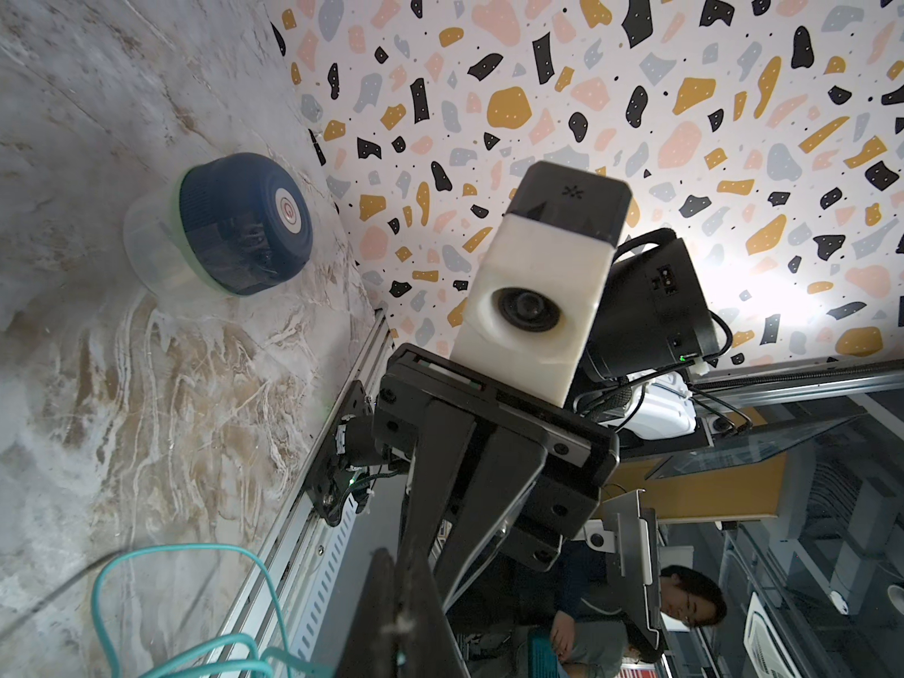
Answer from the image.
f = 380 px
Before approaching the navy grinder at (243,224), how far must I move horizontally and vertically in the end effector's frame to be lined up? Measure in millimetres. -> left 100; up 47
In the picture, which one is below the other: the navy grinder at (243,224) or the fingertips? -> the fingertips
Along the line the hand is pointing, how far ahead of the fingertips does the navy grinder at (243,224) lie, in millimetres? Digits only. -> 186
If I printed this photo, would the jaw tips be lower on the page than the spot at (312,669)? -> no
